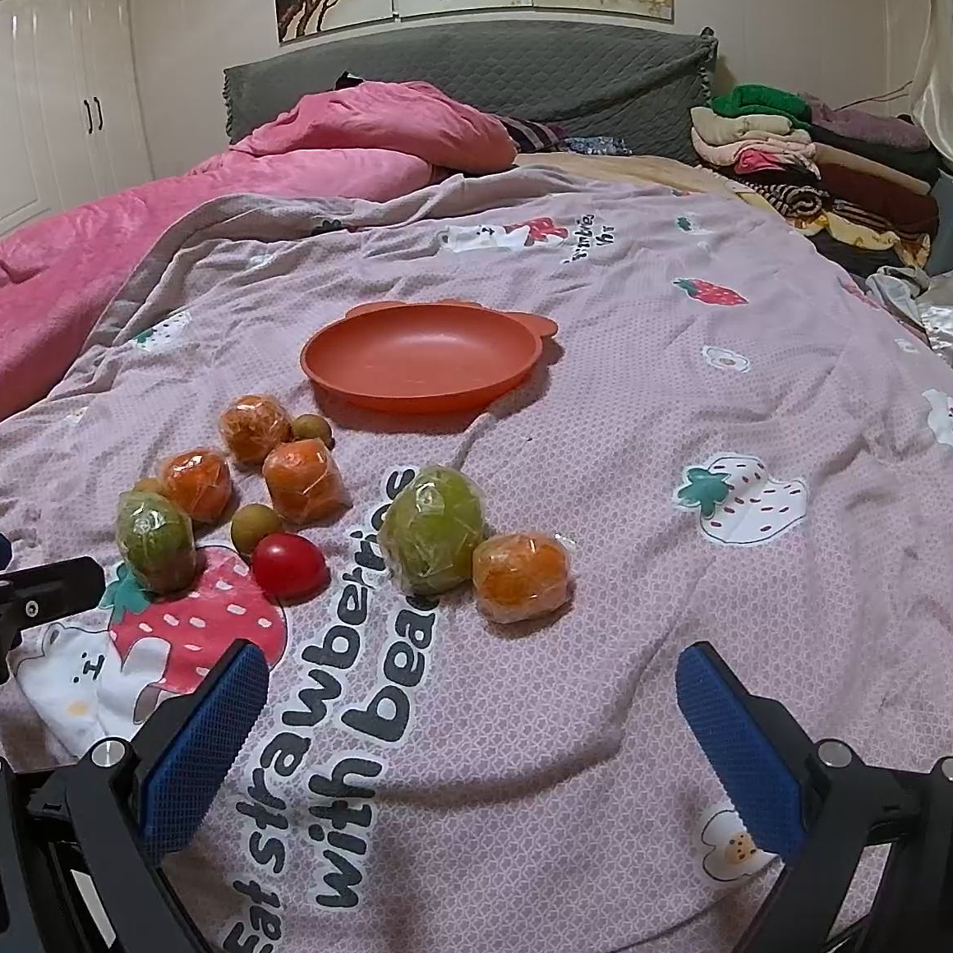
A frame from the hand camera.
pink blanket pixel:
149,236
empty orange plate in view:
Yes
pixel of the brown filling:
No brown filling in this image
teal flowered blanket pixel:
No teal flowered blanket in view
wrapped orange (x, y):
521,577
